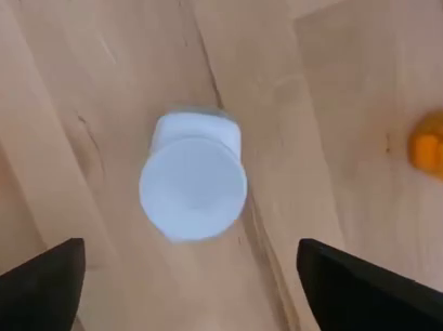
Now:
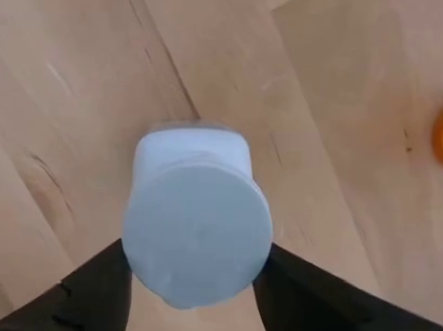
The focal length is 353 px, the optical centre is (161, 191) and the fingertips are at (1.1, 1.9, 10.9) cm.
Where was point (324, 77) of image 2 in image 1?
[328, 81]
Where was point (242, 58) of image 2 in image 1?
[263, 57]
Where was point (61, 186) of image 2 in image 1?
[97, 143]
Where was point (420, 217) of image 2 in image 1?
[389, 207]
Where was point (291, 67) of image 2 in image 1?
[303, 69]
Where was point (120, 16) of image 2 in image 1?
[167, 8]
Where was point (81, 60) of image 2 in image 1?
[130, 40]
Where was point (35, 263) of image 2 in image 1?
[68, 206]
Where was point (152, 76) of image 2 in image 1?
[186, 61]
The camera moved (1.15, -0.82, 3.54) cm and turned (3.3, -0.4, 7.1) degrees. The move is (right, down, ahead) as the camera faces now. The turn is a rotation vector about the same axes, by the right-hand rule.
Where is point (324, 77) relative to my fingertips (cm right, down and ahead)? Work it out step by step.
Match in image 1: (328, 81)
Lens distortion: small
Without the rotation = (328, 81) rotated by (-3.3, 0.4, -7.1) degrees = (315, 83)
Parallax in x = 315 - 324 = -9 px, too small to triangulate
Depth by eye: about 15.5 cm
Right of the camera = (x - centre x) * depth / focal length = (324 - 161) * 15.5 / 353 = 7.2 cm
Down from the camera = (y - centre y) * depth / focal length = (77 - 191) * 15.5 / 353 = -5.0 cm
From the fingertips = (right, down, depth) - fingertips = (7.2, -5.0, 15.5) - (1.1, 1.9, 10.9) = (6.1, -6.9, 4.6) cm
Between the fingers? no
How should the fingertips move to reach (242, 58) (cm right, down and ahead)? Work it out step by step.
Match in image 1: (263, 57)
Lens distortion: small
Without the rotation = (263, 57) rotated by (-3.3, 0.4, -7.1) degrees = (248, 68)
Parallax in y = 68 - 58 = 10 px
Pixels from centre = 68 - 191 = -123 px
Depth = (focal length * move down - pixels from centre * move ahead) / parallax = (353 * (-0.82) - (-123) * 3.54) / 10 = (-289.46 - (-435.42)) / 10 = 145.96 / 10 = 14.6 cm
Right of the camera = (x - centre x) * depth / focal length = (242 - 161) * 14.6 / 353 = 3.4 cm
Down from the camera = (y - centre y) * depth / focal length = (58 - 191) * 14.6 / 353 = -5.5 cm
From the fingertips = (right, down, depth) - fingertips = (3.4, -5.5, 14.6) - (1.1, 1.9, 10.9) = (2.3, -7.4, 3.7) cm
Between the fingers? no
